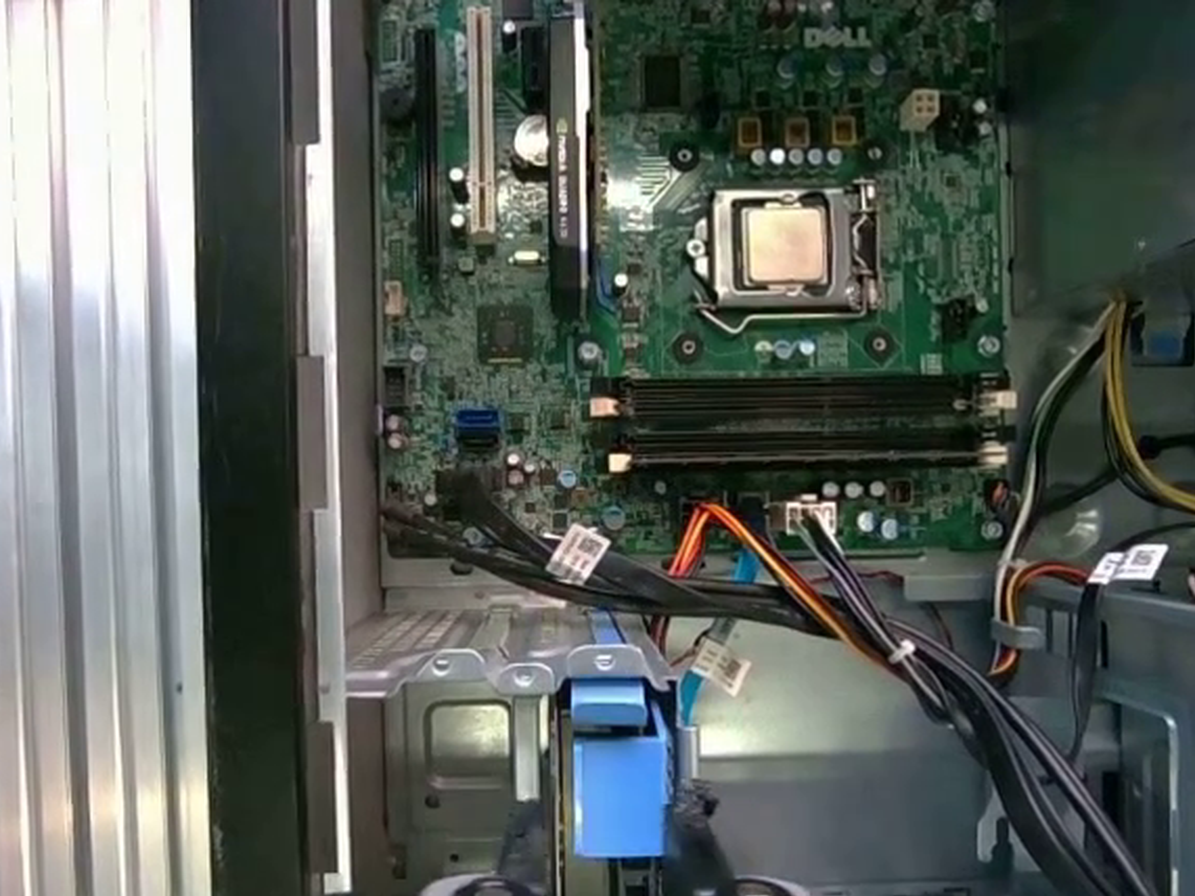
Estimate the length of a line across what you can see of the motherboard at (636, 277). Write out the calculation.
Physical size ≈ 24.4 cm
Endpoints: (381, 277), (1003, 277)
Size in pixels = 1003 − 381 = 622 px
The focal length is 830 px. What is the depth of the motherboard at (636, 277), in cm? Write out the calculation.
Depth = focal length × physical size ÷ size in pixels = 830 × 24.4 ÷ 622 = 32.6 cm
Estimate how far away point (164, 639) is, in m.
0.340
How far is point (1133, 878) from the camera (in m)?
0.223
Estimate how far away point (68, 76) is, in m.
0.336
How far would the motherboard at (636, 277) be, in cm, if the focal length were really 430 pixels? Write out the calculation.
Depth = focal length × physical size ÷ size in pixels = 430 × 24.4 ÷ 622 = 16.9 cm
